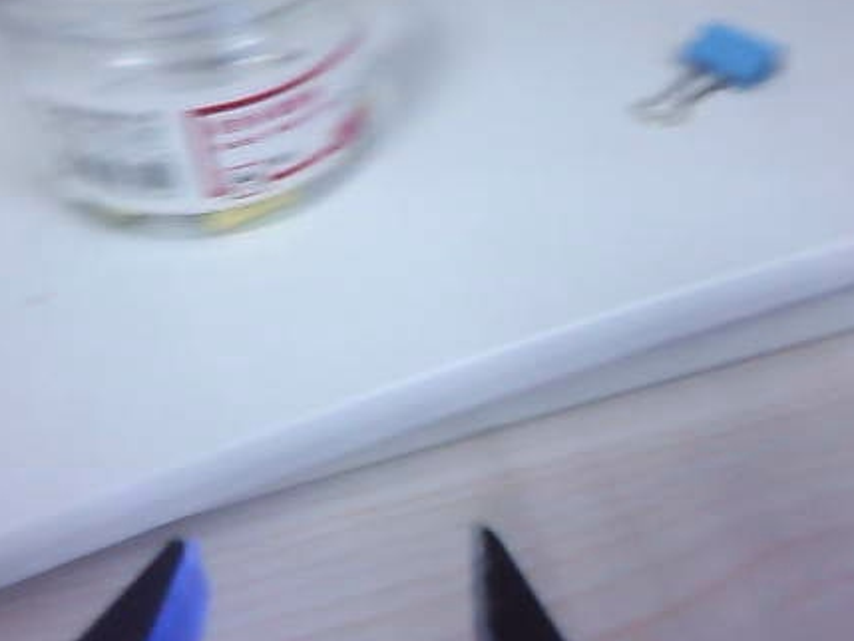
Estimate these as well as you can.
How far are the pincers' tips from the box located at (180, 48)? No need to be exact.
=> 0.14 meters
